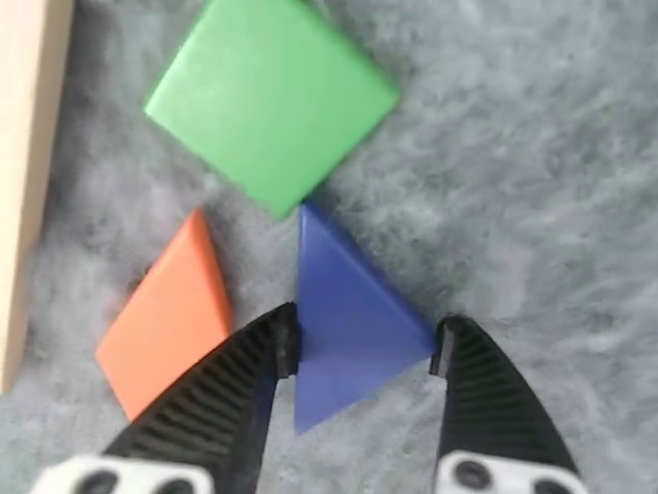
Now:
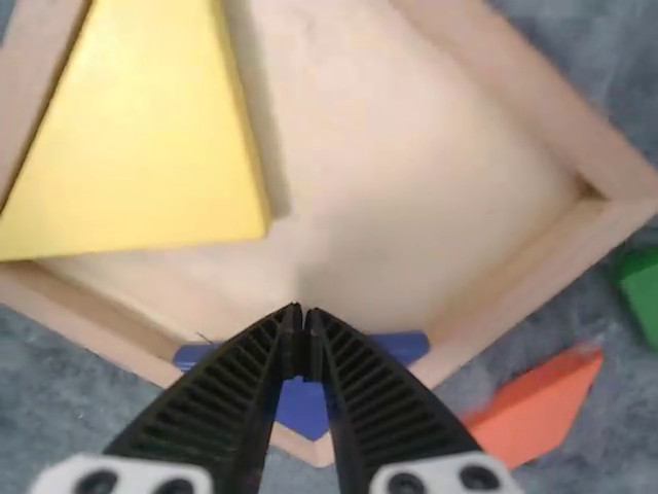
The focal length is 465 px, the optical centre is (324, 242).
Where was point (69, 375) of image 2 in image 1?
out of view
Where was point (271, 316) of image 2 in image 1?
on the gripper
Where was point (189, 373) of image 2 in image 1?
on the gripper
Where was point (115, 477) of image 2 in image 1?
on the gripper
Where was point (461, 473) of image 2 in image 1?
on the gripper
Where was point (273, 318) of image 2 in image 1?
on the gripper
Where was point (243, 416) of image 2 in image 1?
on the gripper
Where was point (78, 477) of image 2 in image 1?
on the gripper
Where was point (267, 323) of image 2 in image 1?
on the gripper
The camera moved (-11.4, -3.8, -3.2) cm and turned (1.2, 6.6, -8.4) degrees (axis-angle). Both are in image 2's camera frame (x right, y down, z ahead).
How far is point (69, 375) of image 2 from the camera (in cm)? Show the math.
Match in image 1: out of view, so can't triangulate
Estimated depth ≈ 14.9 cm
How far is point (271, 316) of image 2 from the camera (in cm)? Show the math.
Match in image 1: it moves with the camera, so can't triangulate
Estimated depth ≈ 11.9 cm
